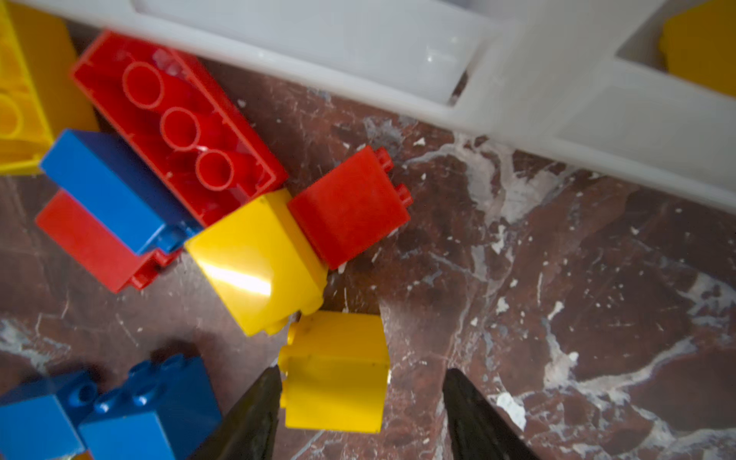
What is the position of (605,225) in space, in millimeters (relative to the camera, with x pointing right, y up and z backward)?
(116, 2, -122)

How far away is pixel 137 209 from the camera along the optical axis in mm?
84

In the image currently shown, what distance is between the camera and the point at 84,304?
124 mm

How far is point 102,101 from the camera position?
8.4cm

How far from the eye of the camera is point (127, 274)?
0.344 feet

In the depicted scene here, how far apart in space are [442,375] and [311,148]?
0.125 m

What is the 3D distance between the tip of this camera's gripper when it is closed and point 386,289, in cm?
4.2

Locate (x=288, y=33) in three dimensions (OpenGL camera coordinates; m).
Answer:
(-0.019, 0.049, -0.069)

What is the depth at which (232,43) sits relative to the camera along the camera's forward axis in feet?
0.235

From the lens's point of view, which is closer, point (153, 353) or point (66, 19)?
point (66, 19)

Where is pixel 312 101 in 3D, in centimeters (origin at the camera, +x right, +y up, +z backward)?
(-1.9, 5.0, -10.7)

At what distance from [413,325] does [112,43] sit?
15.3 centimetres

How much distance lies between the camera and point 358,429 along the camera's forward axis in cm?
10.5

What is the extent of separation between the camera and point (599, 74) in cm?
6.3

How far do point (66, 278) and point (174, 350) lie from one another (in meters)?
0.057

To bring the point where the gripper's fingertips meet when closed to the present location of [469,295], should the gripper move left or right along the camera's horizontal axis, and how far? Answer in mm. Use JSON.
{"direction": "right", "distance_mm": 55}

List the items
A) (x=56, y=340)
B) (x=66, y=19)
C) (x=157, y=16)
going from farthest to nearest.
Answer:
1. (x=56, y=340)
2. (x=66, y=19)
3. (x=157, y=16)

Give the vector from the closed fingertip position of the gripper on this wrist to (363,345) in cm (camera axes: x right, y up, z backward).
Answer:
(0.3, 0.7, -1.1)

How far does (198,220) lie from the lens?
101 millimetres

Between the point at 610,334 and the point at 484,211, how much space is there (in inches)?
3.75

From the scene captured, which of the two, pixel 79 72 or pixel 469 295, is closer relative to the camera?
pixel 79 72

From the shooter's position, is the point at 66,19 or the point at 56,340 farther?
the point at 56,340

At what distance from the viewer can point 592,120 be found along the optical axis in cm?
7.3

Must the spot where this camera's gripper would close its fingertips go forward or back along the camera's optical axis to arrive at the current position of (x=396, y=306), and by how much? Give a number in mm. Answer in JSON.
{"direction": "forward", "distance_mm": 34}

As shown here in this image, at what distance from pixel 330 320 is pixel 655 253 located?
159 millimetres

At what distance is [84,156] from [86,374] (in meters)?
0.114

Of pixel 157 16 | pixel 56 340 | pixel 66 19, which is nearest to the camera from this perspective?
pixel 157 16
